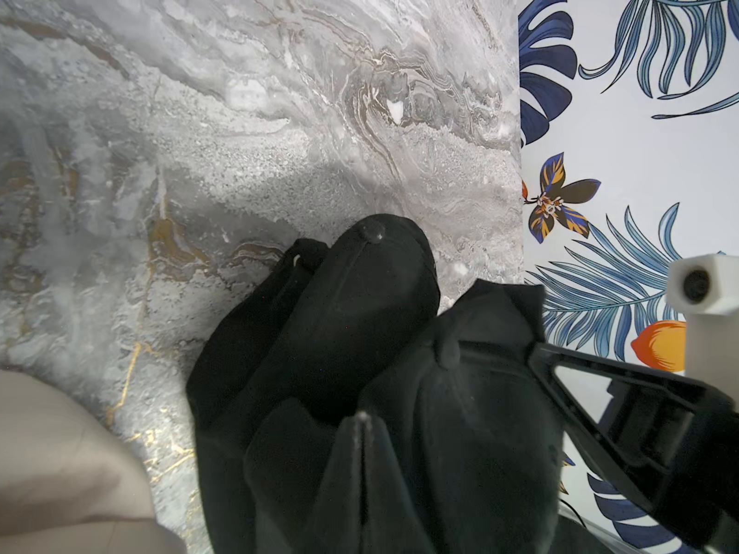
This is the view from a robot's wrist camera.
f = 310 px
Need the closer of point (497, 199) and point (552, 69) to the camera.

point (497, 199)

what is distance of point (547, 249) to the camera
(Unit: cm)

54.4 cm

Which is closest to the camera between point (72, 424) and point (454, 113)?

point (72, 424)

How far is point (72, 424) away from point (74, 37)? (Unit: cm)

13.5 cm

What's the camera's distance to point (657, 373)? (Unit: cm)

19.6 cm

Based on this photo, what's the distance between point (547, 249) and point (552, 69)? (Unit: cm)

26.7 cm

I need the actual distance from point (497, 199) to point (657, 373), not the on-screen one. (Unit: cm)

26.1 cm

